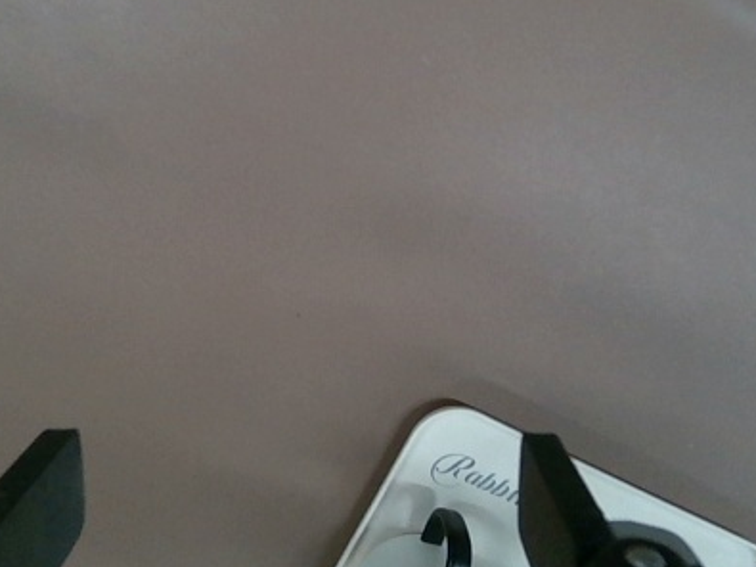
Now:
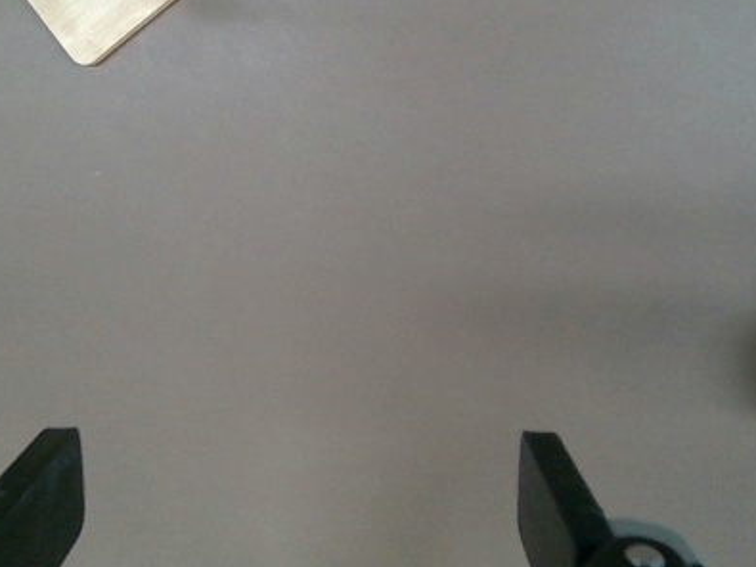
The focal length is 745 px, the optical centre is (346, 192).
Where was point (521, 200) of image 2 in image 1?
[107, 294]
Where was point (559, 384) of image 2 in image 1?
hidden
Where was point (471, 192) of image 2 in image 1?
[50, 263]
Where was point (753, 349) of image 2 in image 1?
[310, 551]
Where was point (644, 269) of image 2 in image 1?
[221, 424]
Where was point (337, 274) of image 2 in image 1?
out of view
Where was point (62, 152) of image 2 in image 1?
out of view
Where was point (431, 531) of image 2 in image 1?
out of view
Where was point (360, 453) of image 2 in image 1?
out of view
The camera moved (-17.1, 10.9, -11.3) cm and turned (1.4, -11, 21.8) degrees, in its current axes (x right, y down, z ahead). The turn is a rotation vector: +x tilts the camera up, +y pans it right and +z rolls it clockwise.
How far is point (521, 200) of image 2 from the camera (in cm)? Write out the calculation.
Same point in image 1: (107, 294)
Lens distortion: small
Corrected for the turn = (107, 294) rotated by (-1.4, 11, -21.8) degrees = (309, 361)
Parallax in x = 309 − 521 = -212 px
Pixels from centre = 309 − 346 = -37 px
Depth = (focal length × move right − pixels from centre × move ahead) ÷ parallax = (745 × (-17.1) − (-37) × (-11.3)) ÷ (-212) = (-12739.5 − 418.1) ÷ (-212) = -13157.6 ÷ (-212) = 62.1 cm
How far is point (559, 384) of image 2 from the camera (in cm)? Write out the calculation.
Same point in image 1: hidden, so can't triangulate
Estimated depth ≈ 63.1 cm
